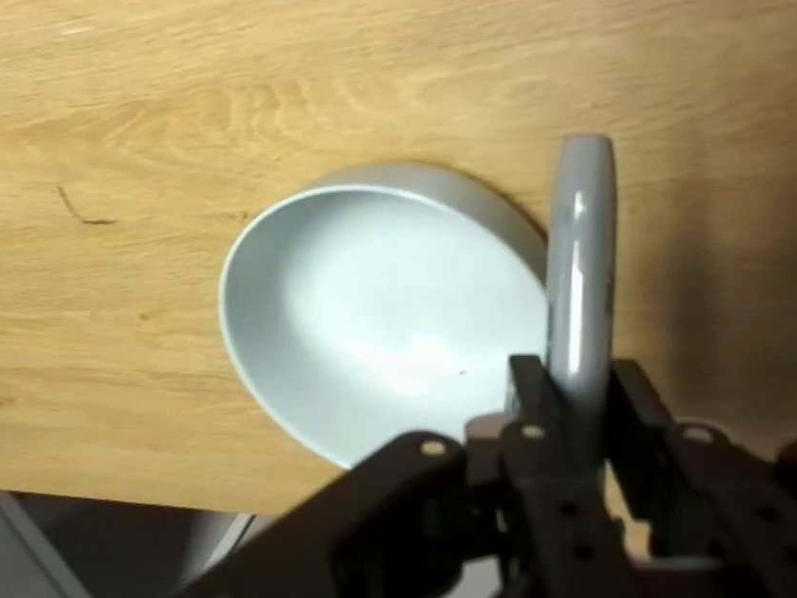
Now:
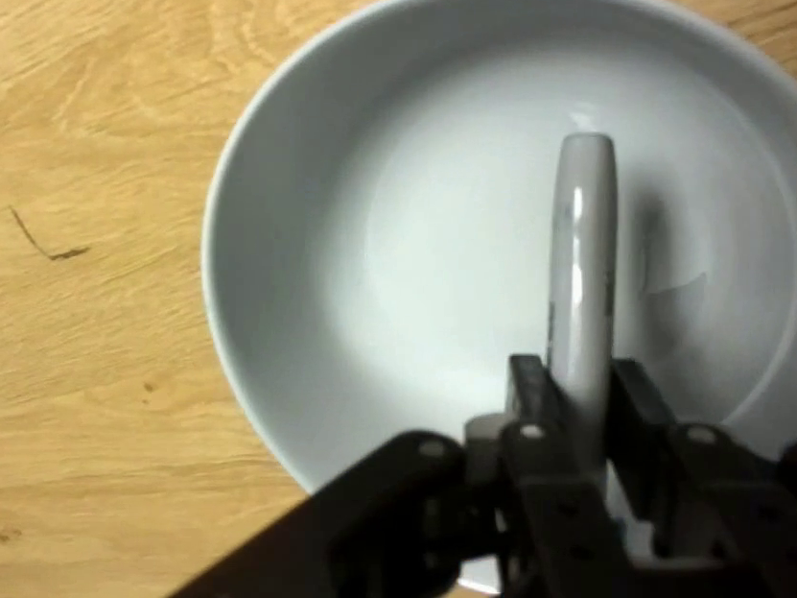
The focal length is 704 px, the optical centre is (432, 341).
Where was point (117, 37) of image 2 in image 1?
[163, 104]
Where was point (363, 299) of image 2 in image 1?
[307, 295]
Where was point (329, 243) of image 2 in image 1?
[291, 263]
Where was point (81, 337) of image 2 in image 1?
[95, 276]
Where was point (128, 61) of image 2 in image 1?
[167, 119]
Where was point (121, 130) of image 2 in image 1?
[154, 156]
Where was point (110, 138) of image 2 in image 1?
[145, 160]
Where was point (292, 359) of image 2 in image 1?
[261, 331]
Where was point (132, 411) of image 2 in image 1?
[127, 330]
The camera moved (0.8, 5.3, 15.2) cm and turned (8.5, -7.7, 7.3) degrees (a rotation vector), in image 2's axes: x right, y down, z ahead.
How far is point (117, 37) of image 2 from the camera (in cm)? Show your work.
In image 1: (163, 104)
Lens distortion: small
Without the rotation = (163, 104) rotated by (-8.5, 7.7, -7.3) degrees = (255, 250)
Shift in y = 250 - 37 = 213 px
Pixels from centre = 250 - 341 = -91 px
Depth = (focal length * move down - pixels from centre * move ahead) / shift = (704 * 5.3 - (-91) * 15.2) / 213 = (3731.2 - (-1383.2)) / 213 = 5114.4 / 213 = 24.0 cm
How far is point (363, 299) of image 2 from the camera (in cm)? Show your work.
In image 1: (307, 295)
Lens distortion: small
Without the rotation = (307, 295) rotated by (-8.5, 7.7, -7.3) degrees = (404, 410)
Shift in y = 410 - 299 = 111 px
Pixels from centre = 410 - 341 = 69 px
Depth = (focal length * move down - pixels from centre * move ahead) / shift = (704 * 5.3 - 69 * 15.2) / 111 = (3731.2 - 1048.8) / 111 = 2682.4 / 111 = 24.2 cm
